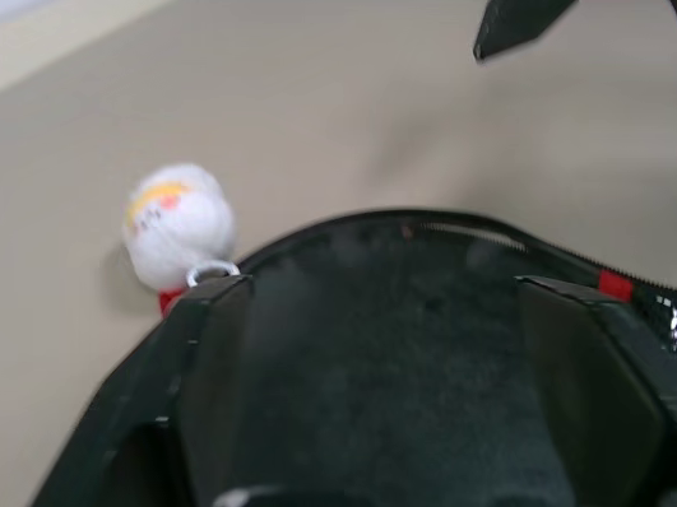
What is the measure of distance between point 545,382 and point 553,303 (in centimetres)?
1.5

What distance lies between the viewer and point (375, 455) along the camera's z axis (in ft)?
0.597

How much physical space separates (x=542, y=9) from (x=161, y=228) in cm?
18.0

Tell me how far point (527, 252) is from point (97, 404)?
21.8cm

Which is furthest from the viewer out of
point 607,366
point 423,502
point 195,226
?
point 195,226

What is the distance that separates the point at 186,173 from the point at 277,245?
0.190 feet

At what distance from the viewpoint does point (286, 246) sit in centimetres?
26.4

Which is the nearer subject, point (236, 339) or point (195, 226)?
point (236, 339)

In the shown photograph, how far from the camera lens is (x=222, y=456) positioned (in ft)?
0.243

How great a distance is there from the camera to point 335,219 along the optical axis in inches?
10.70

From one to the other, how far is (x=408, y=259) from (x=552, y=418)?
0.165 m

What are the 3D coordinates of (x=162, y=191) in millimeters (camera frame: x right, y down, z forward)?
(-84, -29, 239)

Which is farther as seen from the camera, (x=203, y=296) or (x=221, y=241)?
(x=221, y=241)

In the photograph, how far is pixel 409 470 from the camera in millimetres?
176

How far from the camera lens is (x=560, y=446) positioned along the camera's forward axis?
8.3 cm

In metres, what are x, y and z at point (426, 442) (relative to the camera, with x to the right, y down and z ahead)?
(0.032, 0.069, 0.183)

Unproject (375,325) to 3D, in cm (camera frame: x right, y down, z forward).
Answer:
(1.6, 3.2, 22.5)

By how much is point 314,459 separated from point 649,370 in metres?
0.141

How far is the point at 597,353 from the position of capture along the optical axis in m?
0.073

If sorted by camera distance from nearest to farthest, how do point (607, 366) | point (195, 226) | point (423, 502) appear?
point (607, 366) → point (423, 502) → point (195, 226)

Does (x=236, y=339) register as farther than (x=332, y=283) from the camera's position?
No

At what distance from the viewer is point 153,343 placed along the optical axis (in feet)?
0.232

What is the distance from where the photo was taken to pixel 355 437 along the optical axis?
0.615 feet
